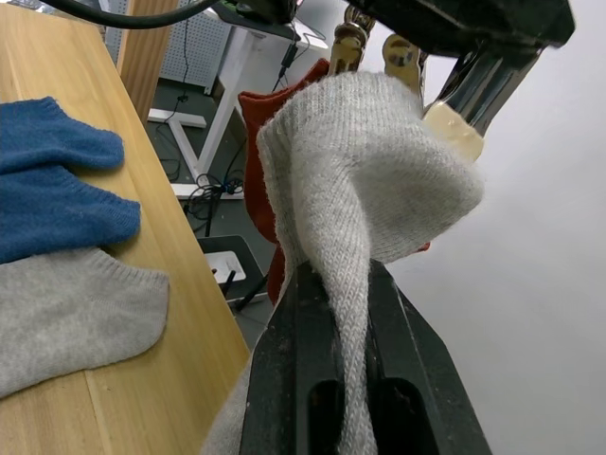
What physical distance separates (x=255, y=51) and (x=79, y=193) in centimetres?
94.5

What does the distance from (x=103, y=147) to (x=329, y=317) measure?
1.114ft

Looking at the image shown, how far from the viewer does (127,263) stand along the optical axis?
0.923 feet

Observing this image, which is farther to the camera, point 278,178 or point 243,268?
point 243,268

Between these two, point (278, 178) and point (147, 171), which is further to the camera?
point (147, 171)

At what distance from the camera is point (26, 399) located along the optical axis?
197mm

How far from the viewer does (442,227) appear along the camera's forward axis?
10.3 centimetres

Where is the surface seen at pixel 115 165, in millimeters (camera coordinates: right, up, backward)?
(-175, 55, -340)

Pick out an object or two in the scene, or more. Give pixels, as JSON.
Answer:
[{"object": "rust red sock", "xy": [260, 161]}]

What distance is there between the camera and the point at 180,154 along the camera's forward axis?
4.654 ft

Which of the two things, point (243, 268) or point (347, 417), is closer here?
point (347, 417)

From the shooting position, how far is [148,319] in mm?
254

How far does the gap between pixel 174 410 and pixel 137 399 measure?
0.023 metres

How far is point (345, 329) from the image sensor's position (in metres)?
0.064

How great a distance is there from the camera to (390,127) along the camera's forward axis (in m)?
0.081

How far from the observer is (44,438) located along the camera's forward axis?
0.189 m

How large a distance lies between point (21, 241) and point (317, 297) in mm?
258

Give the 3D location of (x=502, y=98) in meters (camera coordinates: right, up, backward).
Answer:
(0.062, 0.040, -0.114)
